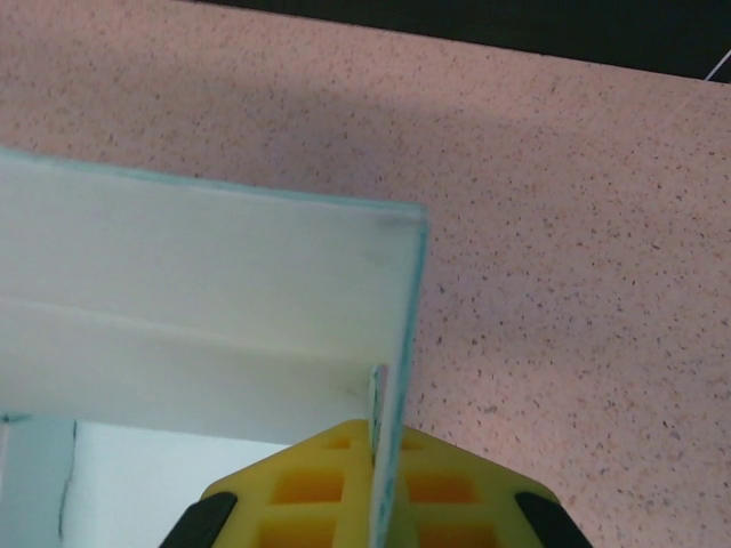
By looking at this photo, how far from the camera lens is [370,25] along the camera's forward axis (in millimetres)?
360

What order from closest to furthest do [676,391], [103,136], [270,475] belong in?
1. [270,475]
2. [676,391]
3. [103,136]

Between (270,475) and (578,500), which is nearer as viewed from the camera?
(270,475)

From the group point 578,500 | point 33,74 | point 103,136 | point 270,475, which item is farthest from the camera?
point 33,74

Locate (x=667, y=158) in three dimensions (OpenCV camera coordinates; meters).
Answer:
(0.216, -0.087, 0.318)

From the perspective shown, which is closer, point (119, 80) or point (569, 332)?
point (569, 332)

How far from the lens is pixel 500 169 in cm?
31.0

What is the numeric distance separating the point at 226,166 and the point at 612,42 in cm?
30.3

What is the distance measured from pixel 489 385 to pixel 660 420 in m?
0.096

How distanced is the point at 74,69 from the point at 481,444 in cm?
39.0

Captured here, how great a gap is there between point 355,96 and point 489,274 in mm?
167

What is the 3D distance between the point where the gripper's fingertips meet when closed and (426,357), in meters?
0.167

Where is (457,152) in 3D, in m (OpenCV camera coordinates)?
(0.064, -0.089, 0.315)

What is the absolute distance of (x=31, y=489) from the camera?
6.74 inches

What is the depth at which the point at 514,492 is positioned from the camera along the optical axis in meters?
0.063

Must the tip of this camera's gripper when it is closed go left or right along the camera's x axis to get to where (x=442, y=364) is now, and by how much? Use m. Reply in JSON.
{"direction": "right", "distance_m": 0.041}

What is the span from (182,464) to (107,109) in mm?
265

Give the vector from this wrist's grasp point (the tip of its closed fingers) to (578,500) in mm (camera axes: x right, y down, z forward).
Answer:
(108, 80, 136)

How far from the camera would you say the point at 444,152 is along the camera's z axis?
314mm

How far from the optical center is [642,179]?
0.310 meters

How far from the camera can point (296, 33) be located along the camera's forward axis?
358 millimetres

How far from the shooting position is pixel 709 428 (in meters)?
0.245

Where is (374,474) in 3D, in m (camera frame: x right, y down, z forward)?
(0.001, 0.030, 0.067)

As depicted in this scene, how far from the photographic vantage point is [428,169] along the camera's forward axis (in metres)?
0.308

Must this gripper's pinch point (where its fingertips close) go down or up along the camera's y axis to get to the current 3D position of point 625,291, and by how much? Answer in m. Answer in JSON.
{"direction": "up", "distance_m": 0.026}

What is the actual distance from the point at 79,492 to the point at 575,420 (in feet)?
0.799

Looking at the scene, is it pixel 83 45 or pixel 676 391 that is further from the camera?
pixel 83 45
